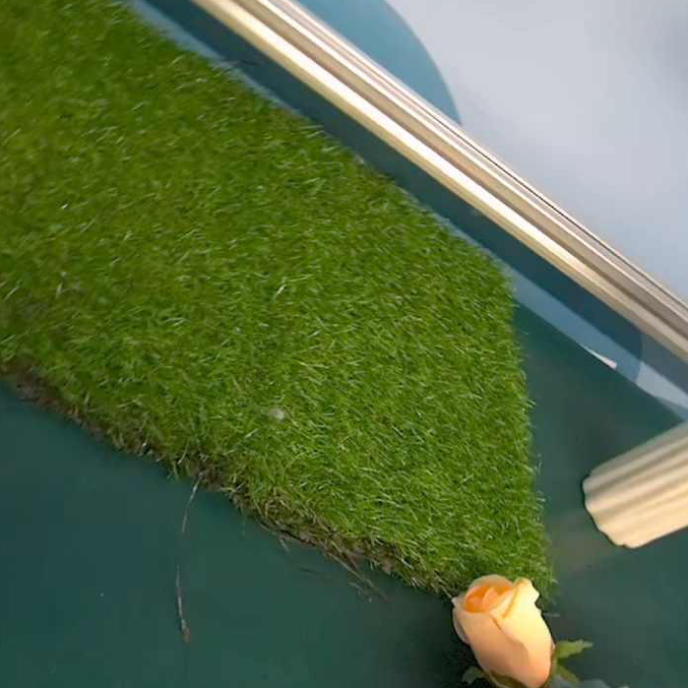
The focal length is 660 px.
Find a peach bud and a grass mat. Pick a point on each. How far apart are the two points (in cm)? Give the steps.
Peach bud: at (506, 630), depth ~ 33.2 cm
Grass mat: at (142, 257), depth ~ 36.8 cm
Difference in the image plane ~ 26.0 cm
Depth difference = 36.8 - 33.2 = 3.6 cm
Total distance = sqrt(difference in the image plane**2 + depth difference**2) = sqrt(26.0**2 + 3.6**2) = 26.2 cm
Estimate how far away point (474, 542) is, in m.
0.39
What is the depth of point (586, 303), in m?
0.55
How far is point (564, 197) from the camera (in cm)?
53.2
